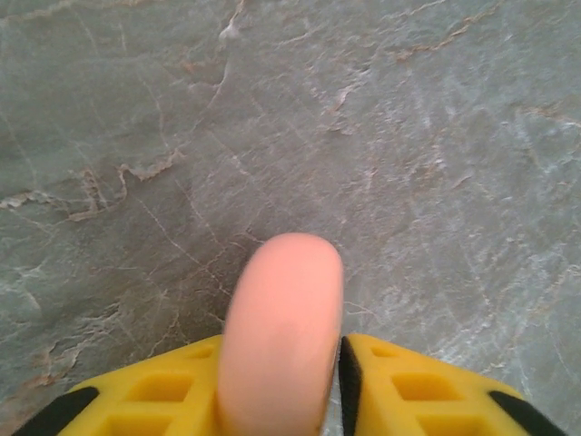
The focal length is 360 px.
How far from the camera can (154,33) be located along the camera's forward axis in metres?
0.09

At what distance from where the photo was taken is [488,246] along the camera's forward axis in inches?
5.48

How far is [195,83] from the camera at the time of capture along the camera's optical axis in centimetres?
9.4

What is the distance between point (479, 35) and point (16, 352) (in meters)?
0.18

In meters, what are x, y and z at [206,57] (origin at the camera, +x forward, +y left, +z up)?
(0.095, 0.021, 0.043)

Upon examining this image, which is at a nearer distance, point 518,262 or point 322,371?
point 322,371

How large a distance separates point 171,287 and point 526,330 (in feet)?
0.48

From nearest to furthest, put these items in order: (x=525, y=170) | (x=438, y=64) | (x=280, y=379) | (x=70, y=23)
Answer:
(x=280, y=379) < (x=70, y=23) < (x=438, y=64) < (x=525, y=170)

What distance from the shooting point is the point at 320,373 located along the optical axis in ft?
0.21

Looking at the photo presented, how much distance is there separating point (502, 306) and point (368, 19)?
0.396 ft

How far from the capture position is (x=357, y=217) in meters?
0.12

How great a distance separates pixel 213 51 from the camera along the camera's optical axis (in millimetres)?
95

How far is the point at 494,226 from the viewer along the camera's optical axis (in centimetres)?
14.0

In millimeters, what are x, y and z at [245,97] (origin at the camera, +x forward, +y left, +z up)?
(99, 11, 34)

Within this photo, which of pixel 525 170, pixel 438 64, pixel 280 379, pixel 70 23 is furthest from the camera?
pixel 525 170

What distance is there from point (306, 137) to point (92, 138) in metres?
0.06

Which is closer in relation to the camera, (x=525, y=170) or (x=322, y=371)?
(x=322, y=371)

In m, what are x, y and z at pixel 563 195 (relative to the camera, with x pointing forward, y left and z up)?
(0.156, -0.123, 0.010)

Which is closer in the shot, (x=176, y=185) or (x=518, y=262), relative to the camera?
(x=176, y=185)

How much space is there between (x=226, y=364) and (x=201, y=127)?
6.0 centimetres

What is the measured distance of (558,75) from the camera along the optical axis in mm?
152

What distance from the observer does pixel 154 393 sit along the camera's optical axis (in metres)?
0.07

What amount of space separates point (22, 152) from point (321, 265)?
71mm
